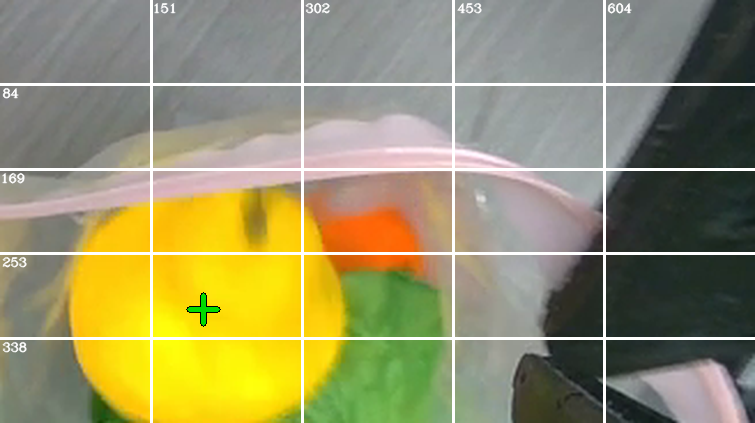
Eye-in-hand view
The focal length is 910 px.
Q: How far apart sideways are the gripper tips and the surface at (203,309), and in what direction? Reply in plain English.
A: The left-right offset of the surface at (203,309) with respect to the end effector is 0.013 meters left.
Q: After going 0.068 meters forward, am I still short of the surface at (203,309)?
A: No
